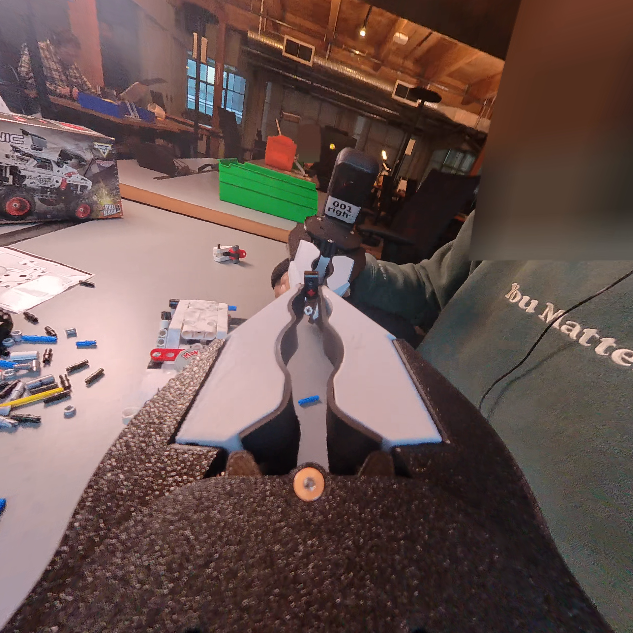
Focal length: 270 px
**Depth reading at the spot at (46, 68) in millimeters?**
2150

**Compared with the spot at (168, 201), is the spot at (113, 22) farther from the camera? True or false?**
true

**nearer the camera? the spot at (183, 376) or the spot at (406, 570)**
spot at (406, 570)

